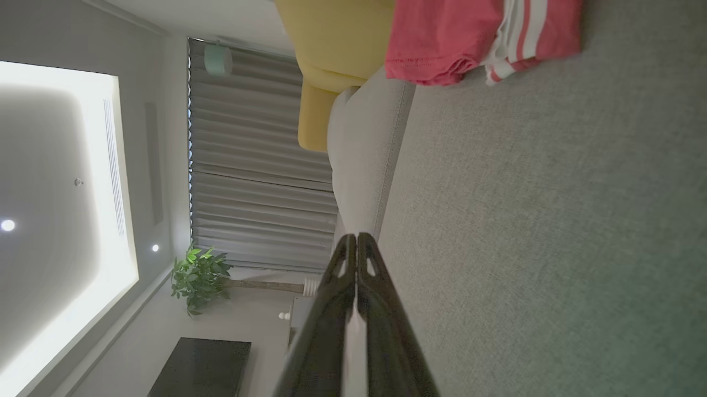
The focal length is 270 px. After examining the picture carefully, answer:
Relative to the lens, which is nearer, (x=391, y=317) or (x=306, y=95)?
(x=391, y=317)

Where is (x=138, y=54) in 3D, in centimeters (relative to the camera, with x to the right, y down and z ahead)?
(-213.1, -164.4, 258.7)

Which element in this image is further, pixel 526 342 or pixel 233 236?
pixel 233 236

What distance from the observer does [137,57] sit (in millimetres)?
2581

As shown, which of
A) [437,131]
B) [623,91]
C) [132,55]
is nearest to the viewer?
[623,91]

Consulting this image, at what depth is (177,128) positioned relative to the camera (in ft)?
10.76

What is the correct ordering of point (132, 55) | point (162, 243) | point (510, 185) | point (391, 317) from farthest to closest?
point (162, 243), point (132, 55), point (510, 185), point (391, 317)

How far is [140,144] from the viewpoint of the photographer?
289.7cm

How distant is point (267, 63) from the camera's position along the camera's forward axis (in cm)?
316.6

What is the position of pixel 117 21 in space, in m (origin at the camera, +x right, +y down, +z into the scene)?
(-2.056, -1.728, 2.231)

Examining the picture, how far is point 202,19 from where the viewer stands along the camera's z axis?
2097 millimetres

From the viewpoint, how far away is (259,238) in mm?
3977

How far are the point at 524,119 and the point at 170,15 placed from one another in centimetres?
296.7

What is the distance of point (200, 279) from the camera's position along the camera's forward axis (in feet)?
10.32

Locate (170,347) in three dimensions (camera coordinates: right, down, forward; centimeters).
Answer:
(-181.2, 125.7, 263.8)

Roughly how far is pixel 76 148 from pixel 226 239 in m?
2.00

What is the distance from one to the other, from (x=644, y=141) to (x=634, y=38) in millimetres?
45

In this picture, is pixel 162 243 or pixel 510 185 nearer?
pixel 510 185

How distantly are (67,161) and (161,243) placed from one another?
171.3cm

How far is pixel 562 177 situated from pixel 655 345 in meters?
0.07

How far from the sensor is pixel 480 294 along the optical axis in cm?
17.0

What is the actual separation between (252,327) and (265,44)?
9.838ft

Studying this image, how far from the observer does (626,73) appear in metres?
0.10
